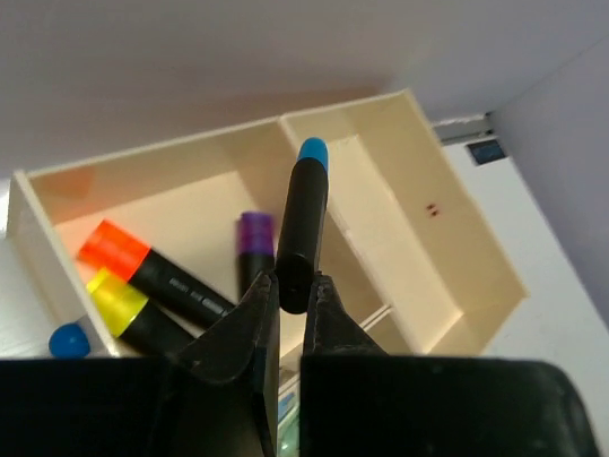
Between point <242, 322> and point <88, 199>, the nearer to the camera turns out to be point <242, 322>.
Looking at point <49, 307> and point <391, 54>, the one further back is point <391, 54>.
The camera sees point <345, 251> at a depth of 30.3 centimetres.
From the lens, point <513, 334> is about 48.8 centimetres away.
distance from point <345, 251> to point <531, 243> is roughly 41.1 centimetres
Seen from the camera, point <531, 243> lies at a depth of 60.0 centimetres.
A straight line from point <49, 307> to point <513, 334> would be 45.3 centimetres long.
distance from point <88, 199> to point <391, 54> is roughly 25.4 centimetres
